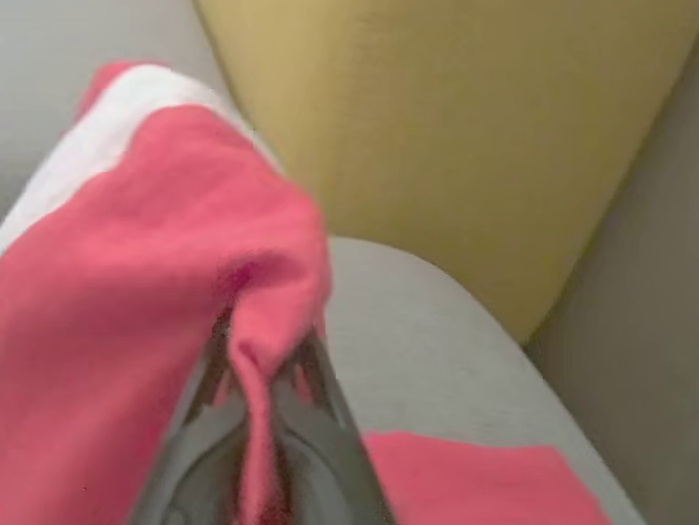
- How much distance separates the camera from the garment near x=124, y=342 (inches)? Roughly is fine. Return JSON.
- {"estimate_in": 4}
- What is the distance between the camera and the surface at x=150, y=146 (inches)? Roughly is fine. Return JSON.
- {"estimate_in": 4}
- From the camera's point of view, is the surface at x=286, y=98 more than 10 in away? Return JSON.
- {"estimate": true}
